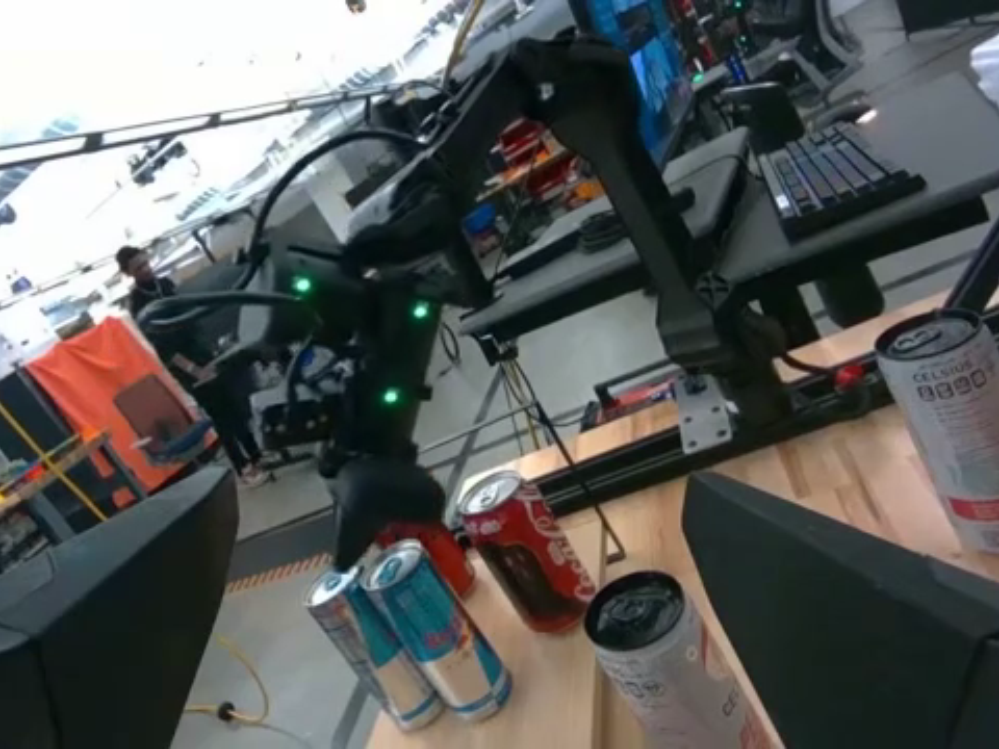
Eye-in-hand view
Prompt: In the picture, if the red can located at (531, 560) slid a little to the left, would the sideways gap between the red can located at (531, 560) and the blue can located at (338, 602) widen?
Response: No.

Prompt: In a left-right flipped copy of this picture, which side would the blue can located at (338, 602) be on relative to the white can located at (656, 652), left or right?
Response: Right.

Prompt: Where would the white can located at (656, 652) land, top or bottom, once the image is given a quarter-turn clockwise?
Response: Bottom.

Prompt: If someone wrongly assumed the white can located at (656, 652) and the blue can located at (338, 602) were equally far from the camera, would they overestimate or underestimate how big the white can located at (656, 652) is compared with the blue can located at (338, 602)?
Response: Overestimate.

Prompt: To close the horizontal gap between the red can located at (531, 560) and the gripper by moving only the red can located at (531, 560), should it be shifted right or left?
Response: Left.

